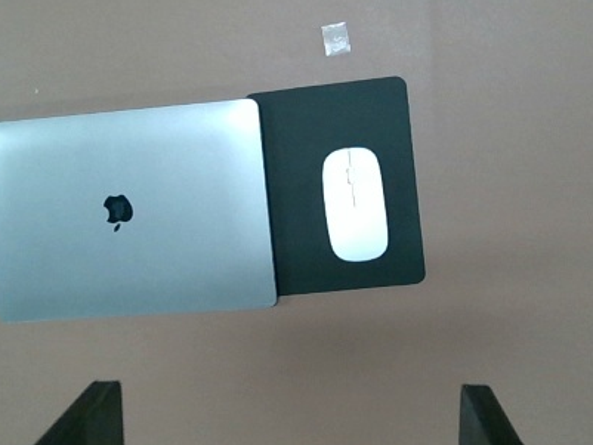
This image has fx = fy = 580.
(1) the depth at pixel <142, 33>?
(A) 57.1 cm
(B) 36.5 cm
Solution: (A)
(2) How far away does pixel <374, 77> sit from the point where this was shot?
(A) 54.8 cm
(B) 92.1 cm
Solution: (A)
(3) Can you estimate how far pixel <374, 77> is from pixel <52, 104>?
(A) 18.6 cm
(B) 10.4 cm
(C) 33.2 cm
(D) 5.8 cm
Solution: (C)
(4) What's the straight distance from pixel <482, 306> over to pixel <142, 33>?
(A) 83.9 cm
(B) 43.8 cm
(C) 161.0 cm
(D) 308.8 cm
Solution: (B)
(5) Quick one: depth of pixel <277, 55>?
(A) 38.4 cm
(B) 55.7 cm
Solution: (B)
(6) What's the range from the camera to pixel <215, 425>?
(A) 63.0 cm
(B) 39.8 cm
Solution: (A)
